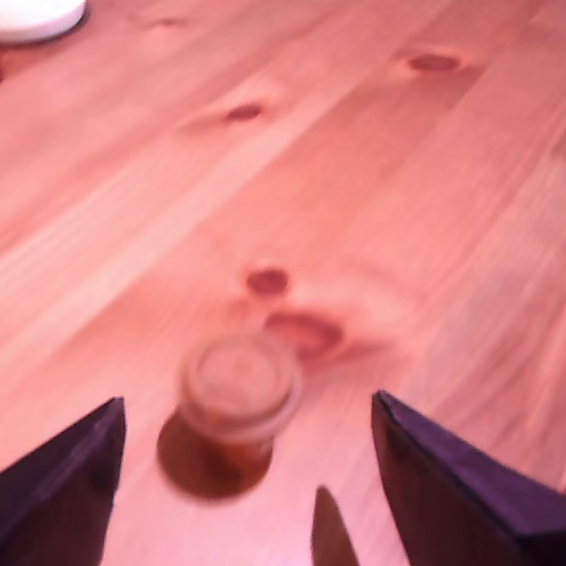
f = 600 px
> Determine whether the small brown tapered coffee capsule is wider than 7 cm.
no
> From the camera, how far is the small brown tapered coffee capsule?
14.5 cm
